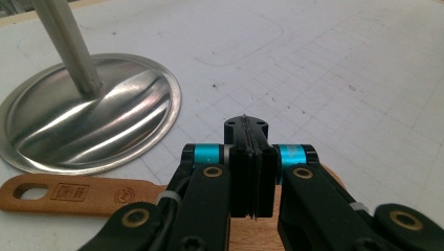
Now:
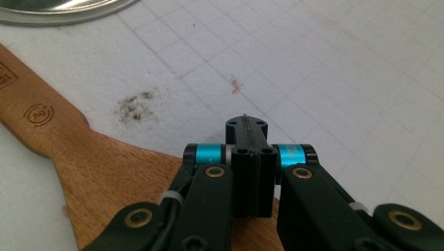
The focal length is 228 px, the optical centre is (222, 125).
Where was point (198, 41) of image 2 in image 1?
hidden
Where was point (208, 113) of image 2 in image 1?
out of view
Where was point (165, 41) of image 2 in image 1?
hidden
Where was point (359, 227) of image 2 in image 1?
on the gripper
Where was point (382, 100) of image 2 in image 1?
hidden
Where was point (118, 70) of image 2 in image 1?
hidden
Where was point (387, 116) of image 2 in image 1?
out of view
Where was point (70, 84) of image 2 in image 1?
hidden
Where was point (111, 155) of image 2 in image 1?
out of view
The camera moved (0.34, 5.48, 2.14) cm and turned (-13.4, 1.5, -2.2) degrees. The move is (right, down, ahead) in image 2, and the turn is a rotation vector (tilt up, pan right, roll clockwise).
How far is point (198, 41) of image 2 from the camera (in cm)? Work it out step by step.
In image 1: hidden, so can't triangulate
Depth ≈ 14.5 cm
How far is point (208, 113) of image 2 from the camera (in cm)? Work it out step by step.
In image 1: out of view, so can't triangulate
Depth ≈ 12.3 cm
